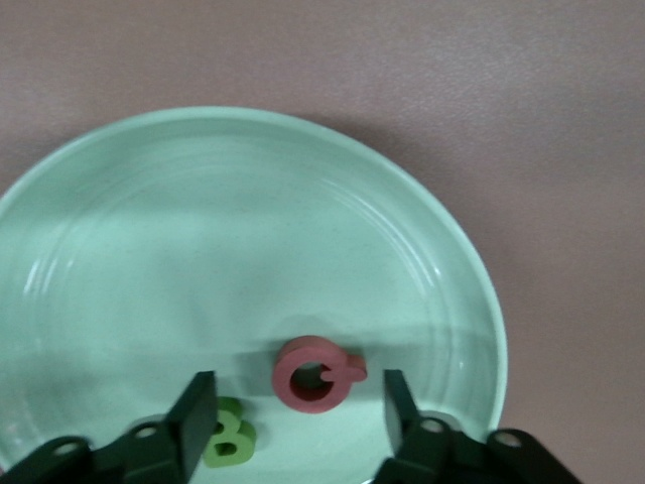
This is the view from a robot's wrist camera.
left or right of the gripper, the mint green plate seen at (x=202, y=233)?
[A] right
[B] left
[B] left
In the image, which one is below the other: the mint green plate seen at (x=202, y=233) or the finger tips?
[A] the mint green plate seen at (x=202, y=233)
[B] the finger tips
[B] the finger tips
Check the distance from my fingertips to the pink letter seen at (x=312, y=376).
0.7 cm.
